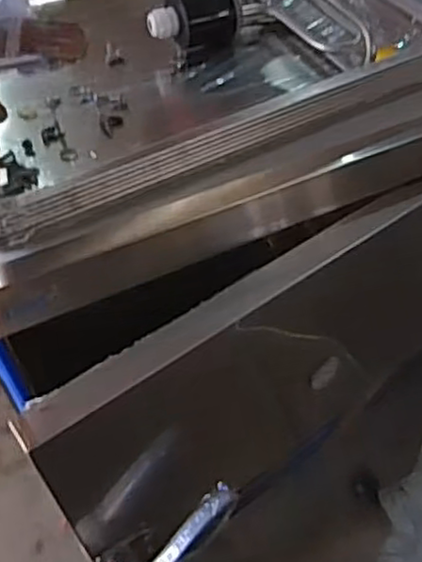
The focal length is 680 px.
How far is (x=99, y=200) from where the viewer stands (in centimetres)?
58.7

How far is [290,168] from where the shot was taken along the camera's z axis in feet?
2.301

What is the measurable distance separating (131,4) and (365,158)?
14.20 inches

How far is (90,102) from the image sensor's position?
27.64 inches

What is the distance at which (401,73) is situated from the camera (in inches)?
26.56

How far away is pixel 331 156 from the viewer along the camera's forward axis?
0.726m

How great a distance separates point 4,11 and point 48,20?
0.058 m

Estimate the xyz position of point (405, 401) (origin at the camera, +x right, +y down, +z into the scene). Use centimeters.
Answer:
(38.7, 23.8, 132.7)

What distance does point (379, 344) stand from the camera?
5.092ft

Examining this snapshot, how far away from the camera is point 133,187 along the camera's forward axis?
23.38 inches

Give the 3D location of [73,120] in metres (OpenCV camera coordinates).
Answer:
(-0.132, -0.159, 0.683)

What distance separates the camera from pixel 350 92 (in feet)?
2.199

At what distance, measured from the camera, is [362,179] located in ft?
2.430

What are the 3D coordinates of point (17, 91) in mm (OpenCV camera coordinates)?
(-197, -196, 721)
